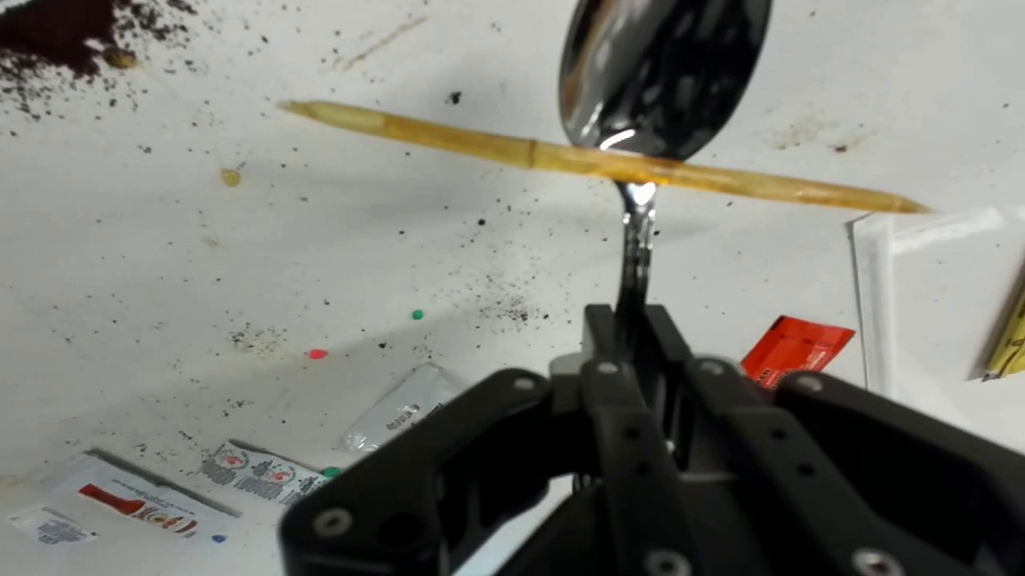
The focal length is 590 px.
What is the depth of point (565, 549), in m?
0.082
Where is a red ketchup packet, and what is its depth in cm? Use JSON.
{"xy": [798, 345], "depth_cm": 28.7}
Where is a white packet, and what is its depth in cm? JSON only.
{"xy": [425, 390], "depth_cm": 27.2}
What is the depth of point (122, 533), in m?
0.329
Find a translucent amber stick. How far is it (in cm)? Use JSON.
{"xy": [535, 154], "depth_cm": 20.4}
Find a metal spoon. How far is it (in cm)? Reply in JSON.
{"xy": [660, 54], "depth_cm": 13.0}
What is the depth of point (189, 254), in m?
0.215
